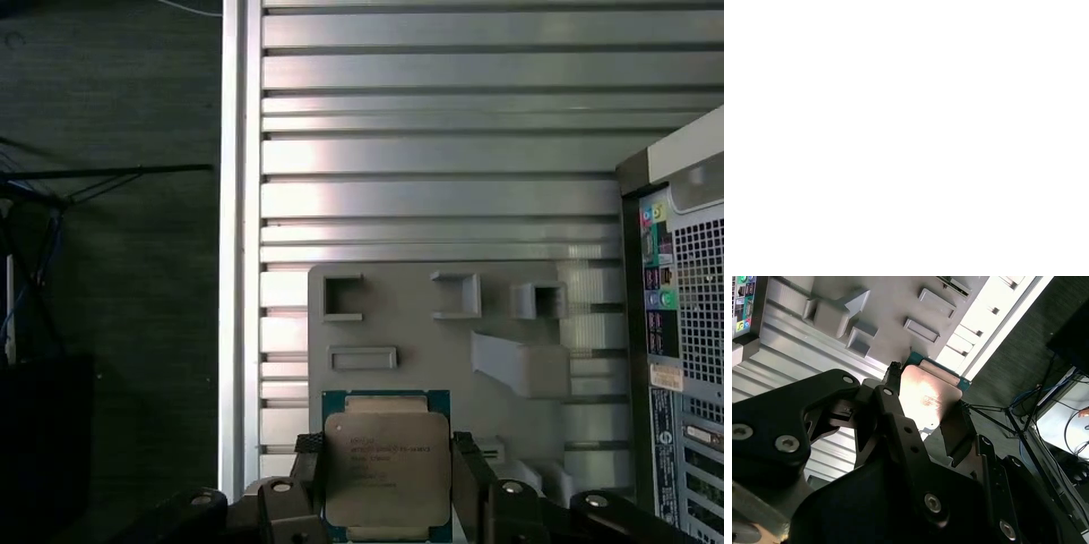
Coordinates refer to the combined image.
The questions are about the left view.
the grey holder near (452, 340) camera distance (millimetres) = 388
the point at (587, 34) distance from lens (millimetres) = 412
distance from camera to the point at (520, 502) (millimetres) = 104
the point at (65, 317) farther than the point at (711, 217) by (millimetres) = 936
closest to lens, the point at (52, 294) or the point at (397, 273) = point at (397, 273)
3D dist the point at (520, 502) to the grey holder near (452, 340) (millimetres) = 287
